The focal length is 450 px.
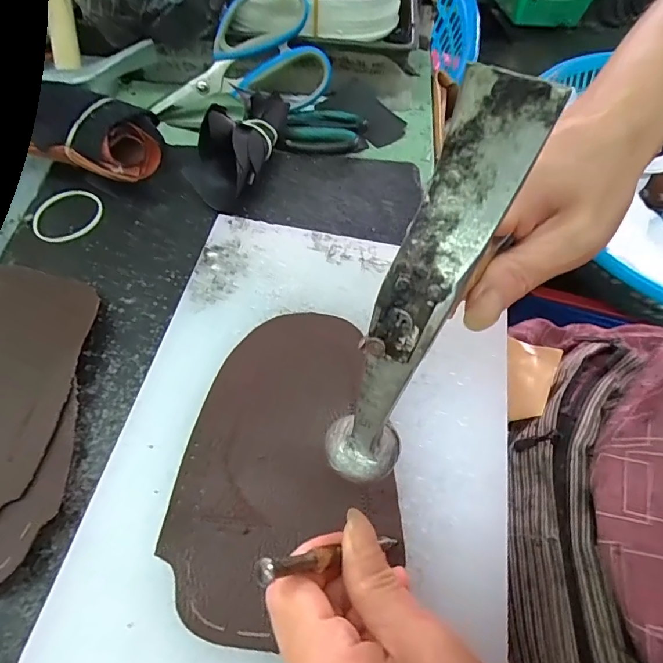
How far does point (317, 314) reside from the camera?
0.893 ft

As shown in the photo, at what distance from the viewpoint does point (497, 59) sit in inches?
72.73

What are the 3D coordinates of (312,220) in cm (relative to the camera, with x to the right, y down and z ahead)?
(-1.5, -8.6, 34.9)

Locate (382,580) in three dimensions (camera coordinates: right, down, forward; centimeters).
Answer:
(1.9, 9.1, 16.5)

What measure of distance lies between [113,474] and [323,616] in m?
0.13

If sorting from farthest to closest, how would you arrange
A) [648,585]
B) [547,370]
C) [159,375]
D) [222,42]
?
[222,42], [547,370], [159,375], [648,585]

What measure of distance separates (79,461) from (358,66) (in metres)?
0.41

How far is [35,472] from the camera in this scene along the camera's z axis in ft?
0.77

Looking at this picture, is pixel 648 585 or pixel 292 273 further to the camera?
pixel 292 273

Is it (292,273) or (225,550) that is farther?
(292,273)

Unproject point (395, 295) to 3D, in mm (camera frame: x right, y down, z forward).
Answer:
(18, -10, 128)

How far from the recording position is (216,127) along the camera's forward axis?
34.7 centimetres

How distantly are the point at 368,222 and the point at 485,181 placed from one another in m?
0.23

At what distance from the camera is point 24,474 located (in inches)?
9.18

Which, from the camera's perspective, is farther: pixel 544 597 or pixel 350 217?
pixel 350 217

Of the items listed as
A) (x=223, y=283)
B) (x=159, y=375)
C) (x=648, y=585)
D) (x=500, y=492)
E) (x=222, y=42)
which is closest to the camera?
(x=648, y=585)

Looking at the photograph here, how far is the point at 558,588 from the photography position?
25.4cm

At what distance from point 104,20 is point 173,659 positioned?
18.69 inches

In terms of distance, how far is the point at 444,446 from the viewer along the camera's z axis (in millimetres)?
236

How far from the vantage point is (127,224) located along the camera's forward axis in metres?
0.34

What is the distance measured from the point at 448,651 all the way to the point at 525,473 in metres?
0.17

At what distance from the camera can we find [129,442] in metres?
0.23

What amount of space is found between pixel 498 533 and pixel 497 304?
4.62 inches
